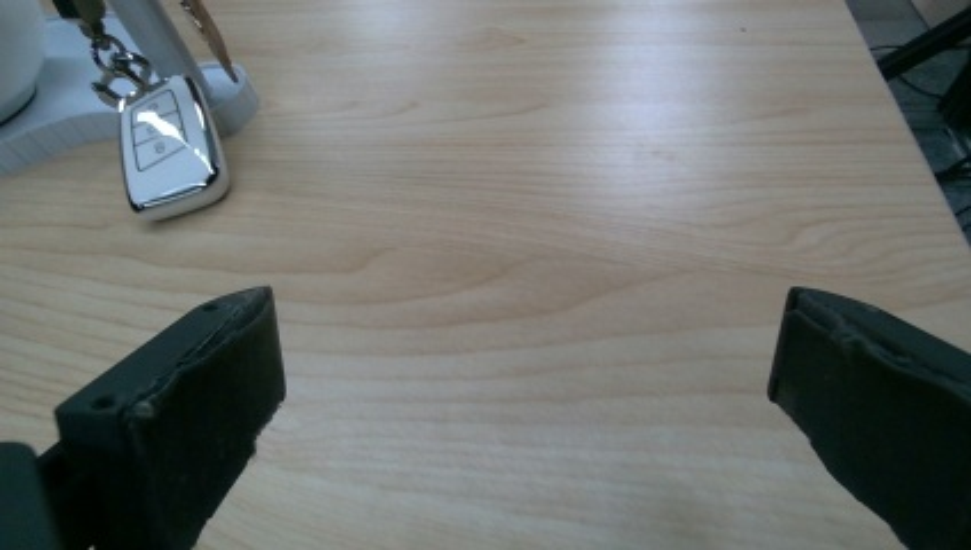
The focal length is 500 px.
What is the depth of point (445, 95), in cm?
25.4
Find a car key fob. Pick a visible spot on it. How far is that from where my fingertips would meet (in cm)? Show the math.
Where the fingertips would meet: at (523, 303), depth ≈ 11.2 cm
Car key fob: at (172, 163), depth ≈ 21.1 cm
Ahead = object depth - fingertip depth = 21.1 - 11.2 = 9.9 cm
Right of the fingertips ≈ -14.1 cm
Down from the fingertips ≈ -5.4 cm
Total distance = √(ahead² + right² + down²) = √(9.9² + (-14.1)² + (-5.4)²) = 18.1 cm
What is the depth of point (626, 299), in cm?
16.5
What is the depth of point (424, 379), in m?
0.156
